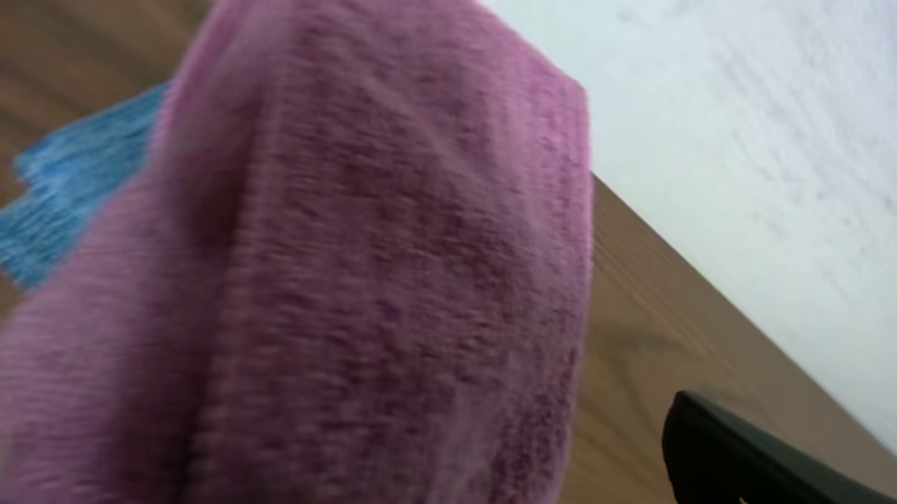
wrist view, how much up or down to line the jaws with the blue cloth at (63, 189)?
(A) down 3.0 centimetres
(B) up 3.0 centimetres
B
Distance from the jaw tips to the blue cloth at (63, 189) along the approach axis?
(A) 2.3 centimetres
(B) 9.3 centimetres
(C) 3.7 centimetres
(D) 5.9 centimetres
D
From the wrist camera view, is the blue cloth at (63, 189) on the gripper's left side?
(A) Yes
(B) No
A
